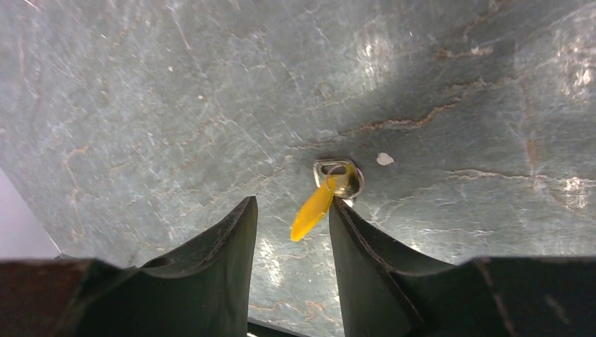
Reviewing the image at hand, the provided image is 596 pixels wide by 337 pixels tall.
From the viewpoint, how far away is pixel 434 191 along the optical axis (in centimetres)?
13.2

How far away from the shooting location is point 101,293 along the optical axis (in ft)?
0.116

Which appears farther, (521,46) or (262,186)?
(262,186)

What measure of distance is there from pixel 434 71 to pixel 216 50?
0.352ft

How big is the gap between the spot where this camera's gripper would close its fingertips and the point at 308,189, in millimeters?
23

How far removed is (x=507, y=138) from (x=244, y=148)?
0.129m

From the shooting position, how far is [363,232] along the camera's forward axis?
9.7 centimetres

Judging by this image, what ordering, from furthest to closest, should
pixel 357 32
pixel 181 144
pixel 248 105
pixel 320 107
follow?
1. pixel 181 144
2. pixel 248 105
3. pixel 320 107
4. pixel 357 32

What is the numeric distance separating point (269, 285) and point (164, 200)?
11.5 cm

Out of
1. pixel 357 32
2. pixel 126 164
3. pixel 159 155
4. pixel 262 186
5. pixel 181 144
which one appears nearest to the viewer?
pixel 357 32

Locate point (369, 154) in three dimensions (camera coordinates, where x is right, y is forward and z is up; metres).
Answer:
(0.034, 0.140, 0.007)

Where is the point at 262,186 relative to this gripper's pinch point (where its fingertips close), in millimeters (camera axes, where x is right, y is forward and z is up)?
(-19, 38, 7)

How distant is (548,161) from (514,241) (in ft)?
0.124

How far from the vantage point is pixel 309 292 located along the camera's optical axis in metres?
0.213

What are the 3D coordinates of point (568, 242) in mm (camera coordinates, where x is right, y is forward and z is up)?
(103, 114, -28)

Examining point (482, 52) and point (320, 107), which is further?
point (320, 107)

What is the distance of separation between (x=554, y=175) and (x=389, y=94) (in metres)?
0.065

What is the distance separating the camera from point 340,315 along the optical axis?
20.7 cm

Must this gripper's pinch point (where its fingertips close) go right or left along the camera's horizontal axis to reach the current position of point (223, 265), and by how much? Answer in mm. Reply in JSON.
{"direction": "left", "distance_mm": 17}

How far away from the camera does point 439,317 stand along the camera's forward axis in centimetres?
4.3

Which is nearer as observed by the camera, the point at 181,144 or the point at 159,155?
the point at 181,144

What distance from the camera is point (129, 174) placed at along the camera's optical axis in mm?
270

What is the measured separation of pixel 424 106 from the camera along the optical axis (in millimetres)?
119

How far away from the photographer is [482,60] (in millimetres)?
103

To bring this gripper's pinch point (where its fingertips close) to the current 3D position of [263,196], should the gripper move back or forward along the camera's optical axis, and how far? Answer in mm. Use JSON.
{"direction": "forward", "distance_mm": 43}

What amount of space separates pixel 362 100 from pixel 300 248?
108 millimetres

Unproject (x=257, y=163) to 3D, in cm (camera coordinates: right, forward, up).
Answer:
(-2.3, 18.1, 0.4)
